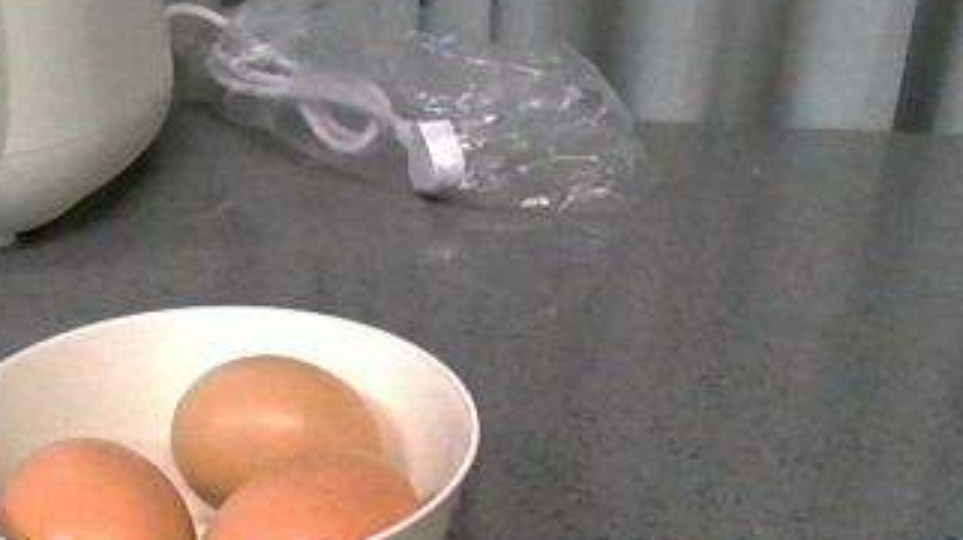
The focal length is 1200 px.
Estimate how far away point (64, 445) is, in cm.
26.3
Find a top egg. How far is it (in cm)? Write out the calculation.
Position in the image: (265, 409)
Edges: (172, 448), (356, 392)
Size in the image = √((356 - 172)² + (448 - 392)²) = 192 px
Physical size ≈ 4.7 cm
Depth = focal length × physical size / size in the image = 1200 × 4.7 / 192 = 29.4 cm
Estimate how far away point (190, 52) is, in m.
0.648
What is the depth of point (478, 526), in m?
0.316
